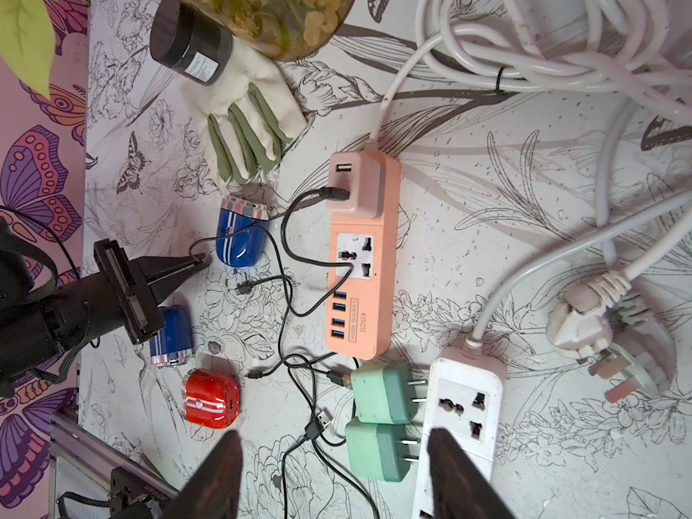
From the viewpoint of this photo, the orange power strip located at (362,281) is 28.6 cm away.
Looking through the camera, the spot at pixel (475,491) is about 7.3 cm away.
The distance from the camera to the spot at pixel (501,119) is 26.3 cm.
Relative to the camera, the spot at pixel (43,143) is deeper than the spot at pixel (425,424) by 32.2 cm.
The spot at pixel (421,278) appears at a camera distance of 29.4 cm.
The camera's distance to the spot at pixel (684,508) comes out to 21.9 cm.
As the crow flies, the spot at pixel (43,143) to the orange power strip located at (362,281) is 65.0 cm.
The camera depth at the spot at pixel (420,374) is 29.5 cm.
